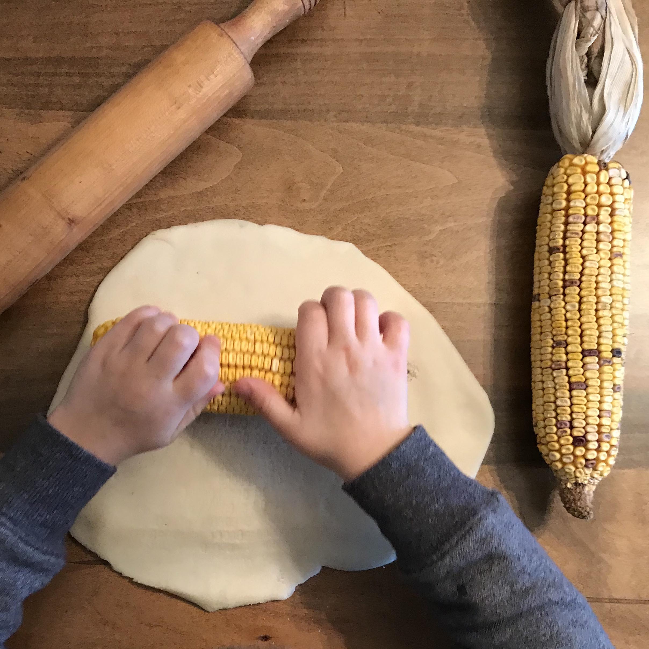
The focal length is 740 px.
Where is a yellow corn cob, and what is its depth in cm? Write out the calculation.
Position in the image: (581, 321)
Edge pixels: (573, 513), (586, 155)
Apparent size = √((586 − 573)² + (513 − 155)²) = 358 px
Physical size ≈ 17.4 cm
Distance from the camera = focal length × physical size ÷ apparent size = 740 × 17.4 ÷ 358 = 36.0 cm
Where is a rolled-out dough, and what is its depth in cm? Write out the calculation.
Position in the image: (239, 464)
Edge pixels: (204, 607), (311, 237)
Apparent size = √((311 − 204)² + (607 − 237)²) = 385 px
Physical size ≈ 19.3 cm
Distance from the camera = focal length × physical size ÷ apparent size = 740 × 19.3 ÷ 385 = 37.1 cm
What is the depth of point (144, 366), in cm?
33.8
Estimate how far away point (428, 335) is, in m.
0.387
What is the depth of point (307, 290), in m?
0.386
